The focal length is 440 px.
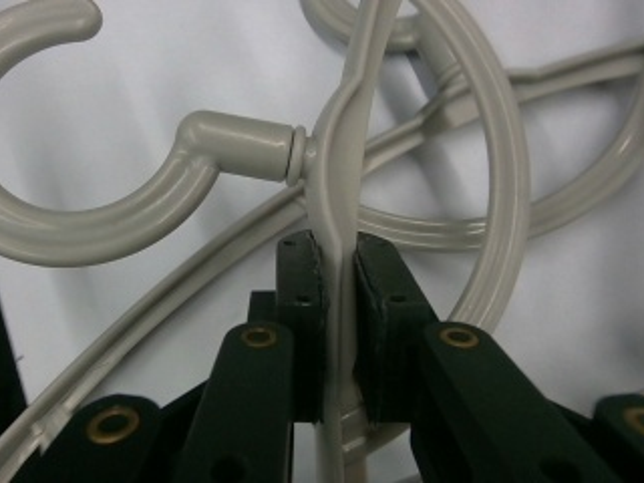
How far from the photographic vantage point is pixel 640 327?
133mm

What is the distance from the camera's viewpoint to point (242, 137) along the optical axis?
0.082m

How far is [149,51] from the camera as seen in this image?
15.5 centimetres

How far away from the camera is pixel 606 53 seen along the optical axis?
0.138 meters

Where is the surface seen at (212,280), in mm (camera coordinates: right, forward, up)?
(-35, 137, -12)

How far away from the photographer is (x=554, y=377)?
0.430 feet

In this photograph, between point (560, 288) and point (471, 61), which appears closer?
point (471, 61)

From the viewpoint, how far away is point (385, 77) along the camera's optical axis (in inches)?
5.90

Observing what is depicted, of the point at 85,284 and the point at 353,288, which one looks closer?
the point at 353,288

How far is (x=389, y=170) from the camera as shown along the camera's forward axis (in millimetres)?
144

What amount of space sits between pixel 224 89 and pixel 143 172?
40 millimetres

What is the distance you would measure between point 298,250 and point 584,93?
11.6 centimetres

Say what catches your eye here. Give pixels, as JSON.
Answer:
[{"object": "grey hanger", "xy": [341, 151]}]

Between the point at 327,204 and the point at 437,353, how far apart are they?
36 millimetres

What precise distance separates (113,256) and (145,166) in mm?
75

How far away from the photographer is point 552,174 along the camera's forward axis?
0.466 feet

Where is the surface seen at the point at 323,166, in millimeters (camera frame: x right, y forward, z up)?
(0, 85, 15)

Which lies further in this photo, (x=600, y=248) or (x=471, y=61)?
(x=600, y=248)
